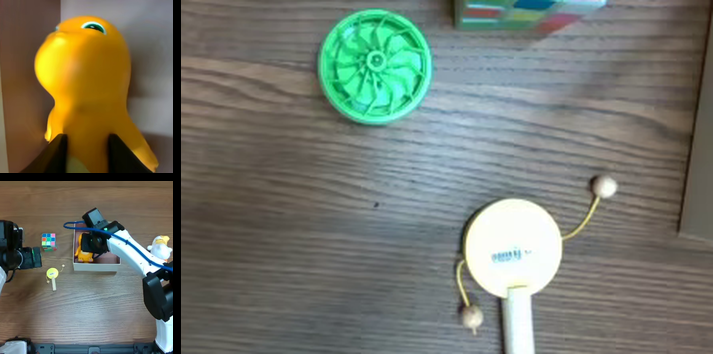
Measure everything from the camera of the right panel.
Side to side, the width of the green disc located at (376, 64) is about 5.1 centimetres.
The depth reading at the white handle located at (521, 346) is 26.1 centimetres.
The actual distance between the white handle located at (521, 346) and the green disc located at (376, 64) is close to 15.5 centimetres.
